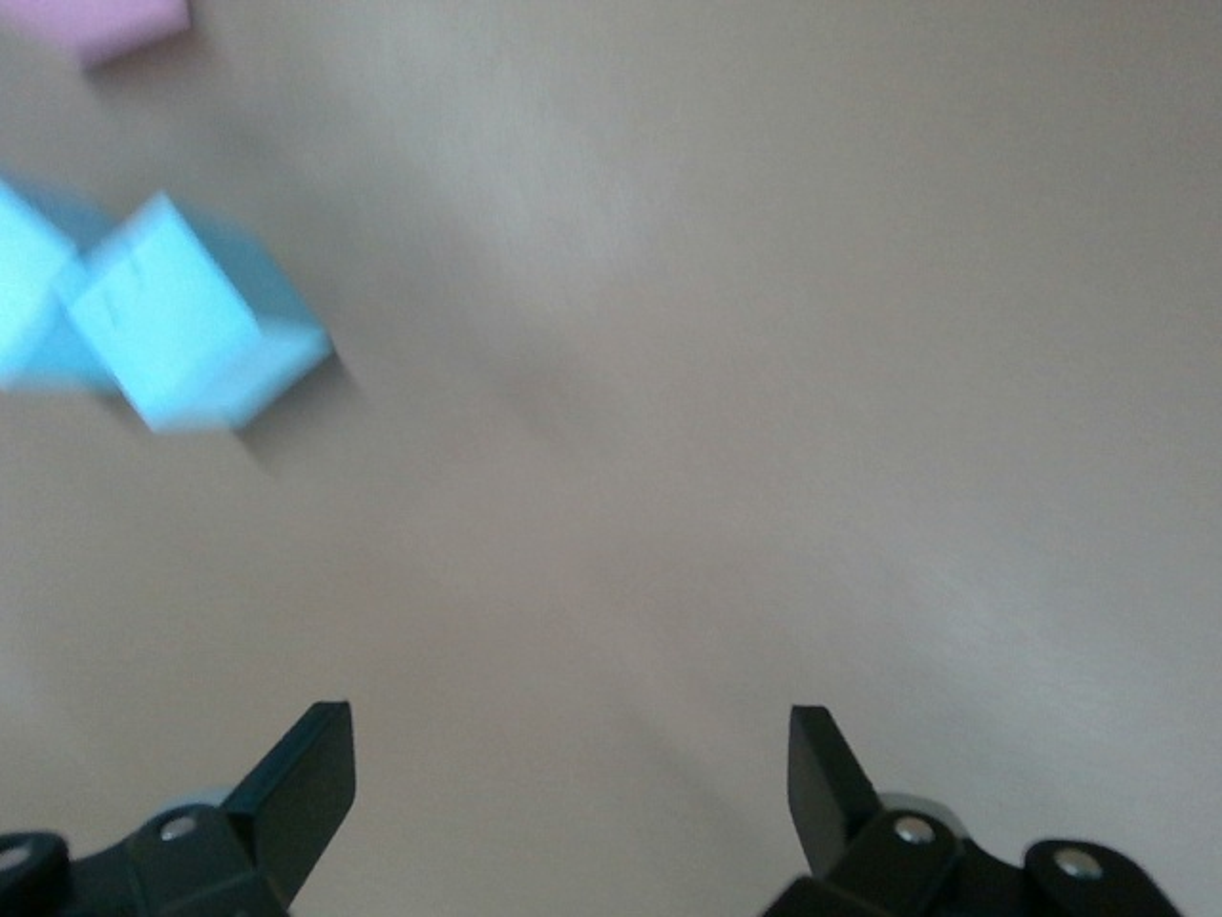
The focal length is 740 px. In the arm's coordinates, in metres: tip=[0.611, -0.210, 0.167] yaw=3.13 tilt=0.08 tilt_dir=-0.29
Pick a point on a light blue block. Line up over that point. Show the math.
Light blue block: at (188, 310)
Where the gripper would land: (623, 578)
Offset right in the picture: about -0.161 m
Offset up in the picture: about 0.118 m
Picture right, in the arm's axes = (cos(yaw), sin(yaw)) = (cos(3.13), sin(3.13)) = (-1.000, 0.012)
Picture up, in the arm's axes = (-sin(yaw), cos(yaw)) = (-0.012, -1.000)
Move = offset right * picture right + offset up * picture up = -0.161 * (-1.000, 0.012) + 0.118 * (-0.012, -1.000) = (0.160, -0.120) m
Target = tip + move = (0.611, -0.210) + (0.160, -0.120) = (0.771, -0.330) m
Length of the move = sqrt(0.160^2 + (-0.120)^2) = 0.200 m
Lined up before the move (within 0.02 m)? 0.200 >= 0.02, so no
